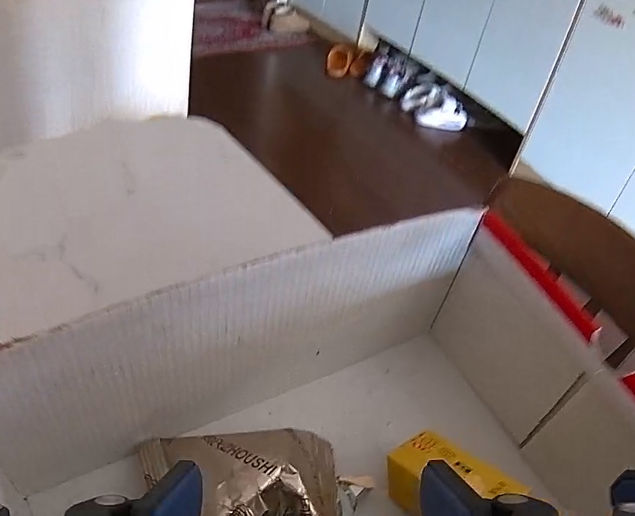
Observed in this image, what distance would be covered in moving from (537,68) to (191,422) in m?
1.88

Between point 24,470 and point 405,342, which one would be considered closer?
point 24,470

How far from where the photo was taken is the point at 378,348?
0.35 metres

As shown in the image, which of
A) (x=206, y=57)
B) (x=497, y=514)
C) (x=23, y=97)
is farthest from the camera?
(x=206, y=57)

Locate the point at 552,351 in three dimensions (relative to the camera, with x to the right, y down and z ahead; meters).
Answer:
(0.125, 0.047, 0.279)

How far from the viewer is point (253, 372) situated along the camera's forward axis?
0.939ft

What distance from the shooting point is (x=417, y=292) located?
12.80 inches

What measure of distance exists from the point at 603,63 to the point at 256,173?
1563 millimetres

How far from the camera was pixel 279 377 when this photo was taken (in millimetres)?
304

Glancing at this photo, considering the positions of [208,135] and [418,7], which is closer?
[208,135]

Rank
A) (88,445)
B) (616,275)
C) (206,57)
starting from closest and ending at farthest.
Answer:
1. (88,445)
2. (616,275)
3. (206,57)

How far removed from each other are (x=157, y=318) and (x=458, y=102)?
7.114 ft

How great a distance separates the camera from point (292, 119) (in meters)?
2.08

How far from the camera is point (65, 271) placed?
363 mm

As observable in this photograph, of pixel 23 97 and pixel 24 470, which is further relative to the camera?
pixel 23 97

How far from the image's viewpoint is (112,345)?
0.706 ft

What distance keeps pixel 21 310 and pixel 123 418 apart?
0.455 ft

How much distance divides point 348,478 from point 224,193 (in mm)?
259

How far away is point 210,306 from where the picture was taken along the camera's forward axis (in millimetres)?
236

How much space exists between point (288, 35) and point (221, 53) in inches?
15.99

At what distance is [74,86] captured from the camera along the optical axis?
3.685ft

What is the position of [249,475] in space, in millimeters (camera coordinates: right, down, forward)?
(-29, 90, 221)

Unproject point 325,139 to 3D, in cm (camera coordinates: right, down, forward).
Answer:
(3.0, -43.2, 201.6)
